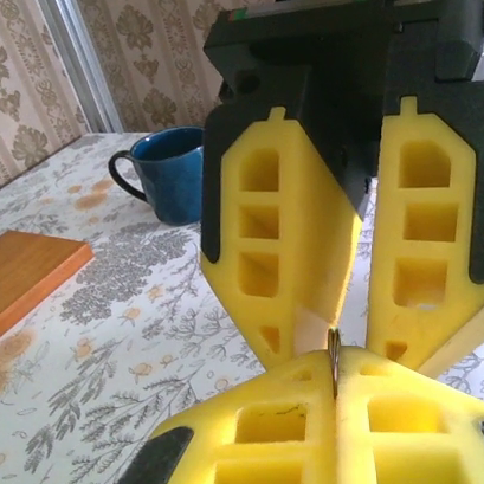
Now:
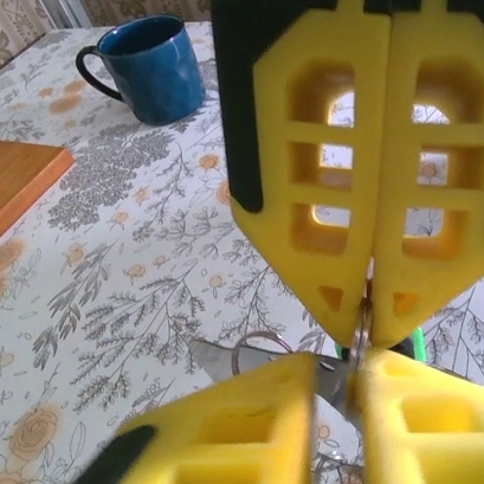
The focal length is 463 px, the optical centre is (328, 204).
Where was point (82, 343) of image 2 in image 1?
[78, 445]
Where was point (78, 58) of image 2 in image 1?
[111, 161]
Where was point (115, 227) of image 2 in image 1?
[126, 323]
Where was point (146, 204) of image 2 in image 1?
[158, 301]
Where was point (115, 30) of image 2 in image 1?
[148, 137]
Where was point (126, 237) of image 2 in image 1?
[135, 333]
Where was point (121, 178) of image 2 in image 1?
[136, 274]
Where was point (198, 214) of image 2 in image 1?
[208, 314]
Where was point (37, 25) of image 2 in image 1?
[74, 129]
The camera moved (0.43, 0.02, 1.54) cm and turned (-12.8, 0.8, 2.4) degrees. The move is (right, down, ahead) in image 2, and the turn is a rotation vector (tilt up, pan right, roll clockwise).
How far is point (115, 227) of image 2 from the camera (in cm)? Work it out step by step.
In image 1: (126, 323)
Lens distortion: small
With the camera's turn undone = (126, 323) rotated by (12.8, -0.8, -2.4) degrees = (128, 226)
Shift in x = 128 - 115 = 13 px
Pixels from centre = 128 - 328 = -200 px
Depth = (focal length × move right - pixels from centre × move ahead) / shift = (463 × 0.43 - (-200) × 1.54) / 13 = (199.09 - (-308)) / 13 = 507.09 / 13 = 39.0 cm
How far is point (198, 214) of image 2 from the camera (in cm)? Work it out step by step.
In image 1: (208, 314)
Lens distortion: small
With the camera's turn undone = (208, 314) rotated by (12.8, -0.8, -2.4) degrees = (207, 214)
Shift in x = 207 - 198 = 9 px, too small to triangulate
Depth by eye ≈ 38.8 cm
